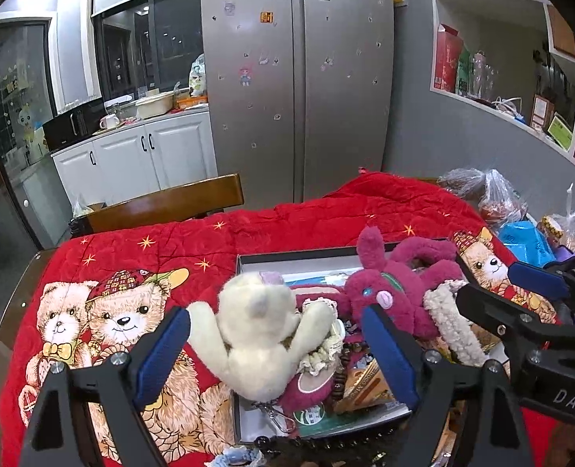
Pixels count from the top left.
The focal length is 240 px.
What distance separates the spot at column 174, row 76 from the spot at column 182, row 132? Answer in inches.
About 24.7in
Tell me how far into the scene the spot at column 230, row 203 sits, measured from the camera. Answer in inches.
About 20.5in
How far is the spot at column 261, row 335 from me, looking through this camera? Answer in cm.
About 16.5cm
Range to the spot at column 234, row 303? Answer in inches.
About 6.7in
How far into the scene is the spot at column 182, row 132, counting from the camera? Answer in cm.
About 133.7cm
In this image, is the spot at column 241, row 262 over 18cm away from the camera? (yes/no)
Yes
